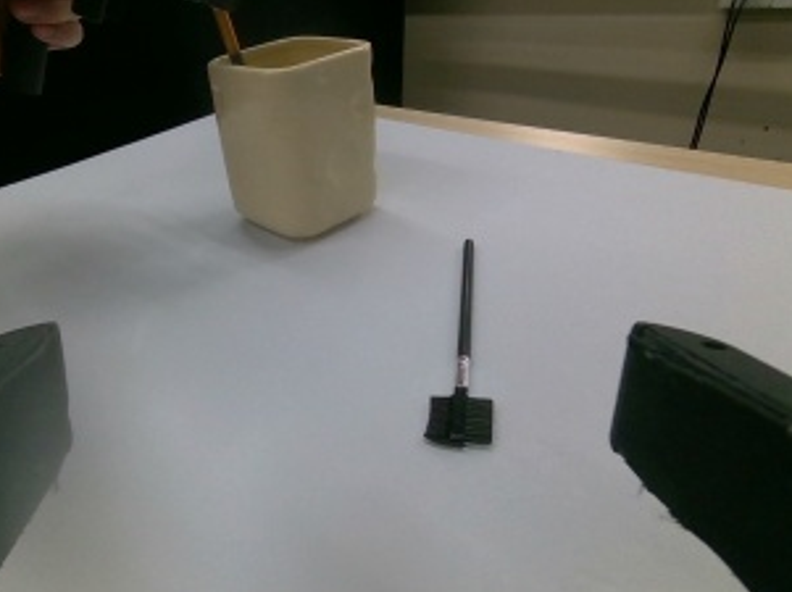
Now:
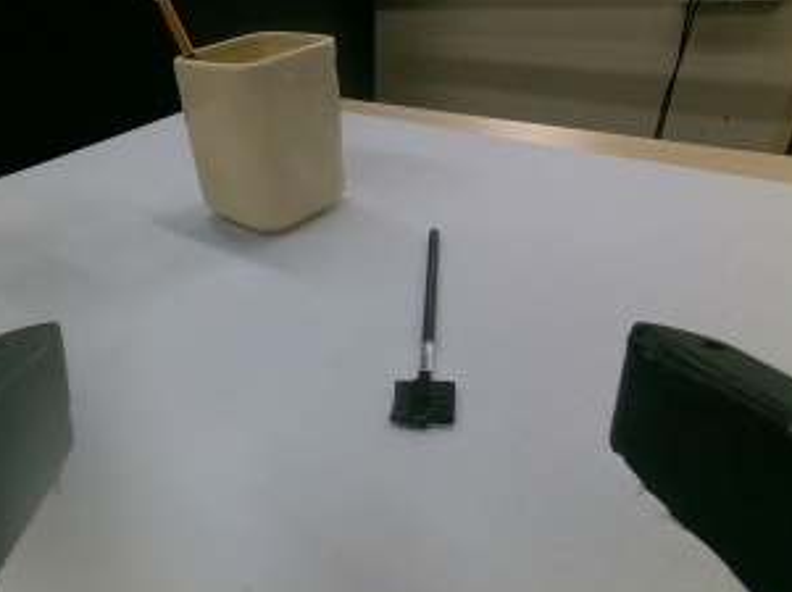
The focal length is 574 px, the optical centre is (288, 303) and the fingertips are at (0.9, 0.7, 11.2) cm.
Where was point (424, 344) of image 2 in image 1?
[460, 359]
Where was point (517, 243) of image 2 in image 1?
[554, 255]
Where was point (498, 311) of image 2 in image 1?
[536, 326]
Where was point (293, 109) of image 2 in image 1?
[327, 114]
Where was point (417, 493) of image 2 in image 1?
[453, 515]
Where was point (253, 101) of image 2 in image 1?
[288, 106]
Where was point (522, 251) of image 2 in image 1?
[559, 264]
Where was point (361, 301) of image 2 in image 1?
[394, 312]
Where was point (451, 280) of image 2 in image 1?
[487, 292]
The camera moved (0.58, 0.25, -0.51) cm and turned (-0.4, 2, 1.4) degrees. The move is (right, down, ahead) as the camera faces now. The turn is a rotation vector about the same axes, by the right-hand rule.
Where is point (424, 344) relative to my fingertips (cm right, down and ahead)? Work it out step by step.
Same point in image 1: (460, 359)
Lens distortion: small
With the camera's turn undone = (460, 359) rotated by (0.4, -2, -1.4) degrees = (440, 350)
Parallax in x = 440 - 424 = 16 px
Pixels from centre = 440 - 288 = 152 px
Depth = (focal length * move right - pixels from centre * move ahead) / parallax = (574 * 0.58 - 152 * (-0.51)) / 16 = (332.92 - (-77.52)) / 16 = 410.44 / 16 = 25.7 cm
Right of the camera = (x - centre x) * depth / focal length = (424 - 288) * 25.7 / 574 = 6.1 cm
Down from the camera = (y - centre y) * depth / focal length = (344 - 303) * 25.7 / 574 = 1.8 cm
From the fingertips = (right, down, depth) - fingertips = (6.1, 1.8, 25.7) - (0.9, 0.7, 11.2) = (5.2, 1.1, 14.5) cm
Between the fingers? no
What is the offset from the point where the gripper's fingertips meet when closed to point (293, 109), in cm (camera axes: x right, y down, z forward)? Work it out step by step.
Same point in image 1: (327, 114)
Lens distortion: small
With the camera's turn undone = (327, 114) rotated by (0.4, -2, -1.4) degrees = (302, 109)
Parallax in x = 302 - 293 = 9 px, too small to triangulate
Depth ≈ 34.0 cm
Right of the camera = (x - centre x) * depth / focal length = (293 - 288) * 34.0 / 574 = 0.3 cm
Down from the camera = (y - centre y) * depth / focal length = (109 - 303) * 34.0 / 574 = -11.5 cm
From the fingertips = (right, down, depth) - fingertips = (0.3, -11.5, 34.0) - (0.9, 0.7, 11.2) = (-0.6, -12.2, 22.8) cm
Between the fingers? no
